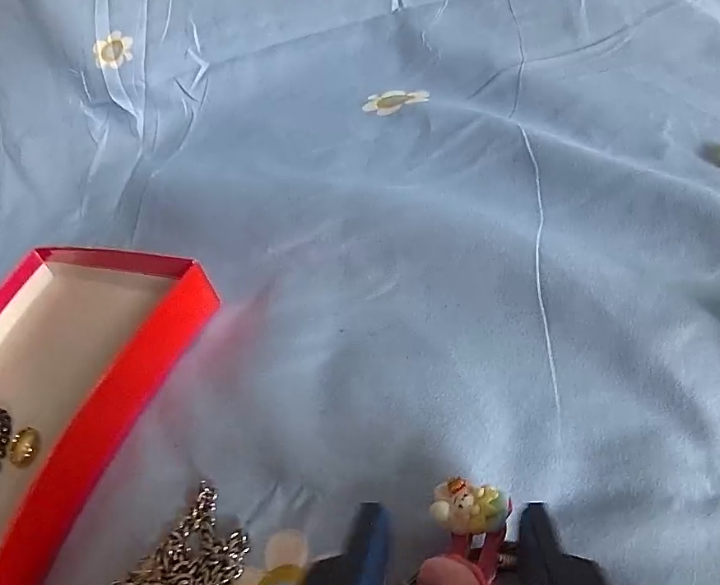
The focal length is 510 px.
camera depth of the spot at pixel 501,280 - 17.8 centimetres
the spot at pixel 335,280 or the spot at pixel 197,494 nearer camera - The spot at pixel 197,494
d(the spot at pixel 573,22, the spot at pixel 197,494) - 37.4 centimetres
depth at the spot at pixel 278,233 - 25.2 centimetres
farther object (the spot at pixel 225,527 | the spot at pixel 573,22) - The spot at pixel 573,22
